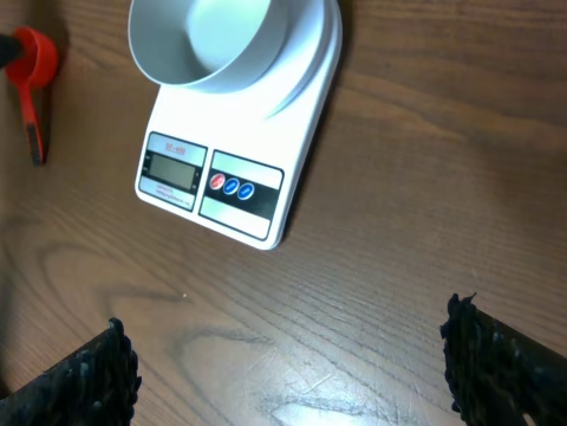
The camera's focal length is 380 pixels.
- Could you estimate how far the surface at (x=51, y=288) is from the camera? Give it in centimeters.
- Roughly 40.3 cm from the viewpoint.
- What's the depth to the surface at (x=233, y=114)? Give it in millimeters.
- The surface at (x=233, y=114) sits about 292 mm away.
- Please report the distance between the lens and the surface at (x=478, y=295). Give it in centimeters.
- 23.8 cm from the camera.
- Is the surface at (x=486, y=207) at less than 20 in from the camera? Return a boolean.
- True
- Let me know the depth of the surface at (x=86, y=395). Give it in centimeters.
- Somewhere near 7.6 cm.
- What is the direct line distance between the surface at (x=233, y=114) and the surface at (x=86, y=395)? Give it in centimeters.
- Roughly 24.3 cm.
